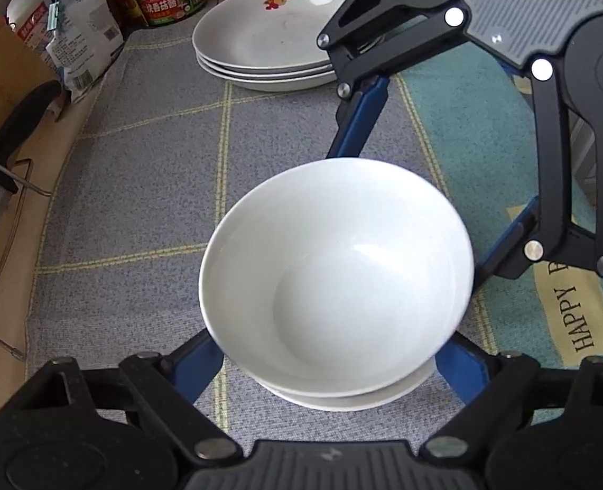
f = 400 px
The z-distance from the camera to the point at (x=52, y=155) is 0.344 metres.
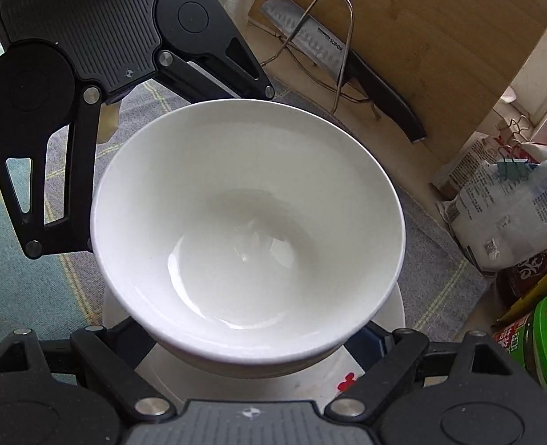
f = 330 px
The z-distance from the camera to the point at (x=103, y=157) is 0.276 metres.
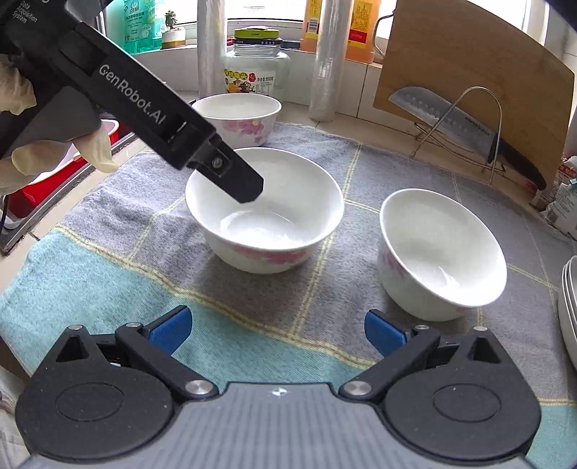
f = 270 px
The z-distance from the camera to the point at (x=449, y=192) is 0.303 metres.
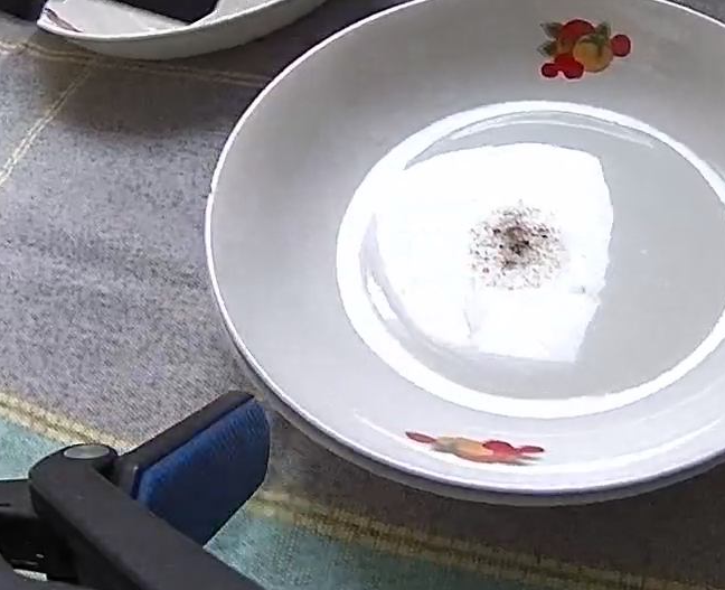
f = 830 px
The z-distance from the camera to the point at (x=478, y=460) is 0.181 metres.
